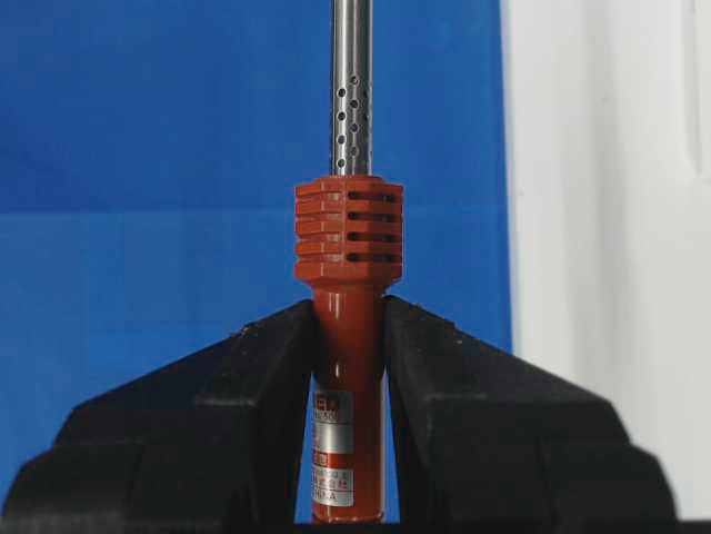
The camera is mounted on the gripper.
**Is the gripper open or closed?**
Closed around a handle

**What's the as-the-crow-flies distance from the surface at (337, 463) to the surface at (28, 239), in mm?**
Approximately 246 mm.

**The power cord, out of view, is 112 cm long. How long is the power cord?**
112 cm

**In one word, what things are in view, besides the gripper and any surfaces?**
Tool

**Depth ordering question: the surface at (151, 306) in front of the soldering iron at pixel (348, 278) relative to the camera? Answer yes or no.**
No.

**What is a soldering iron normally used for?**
It is used to melt solder to join metal parts or wires.

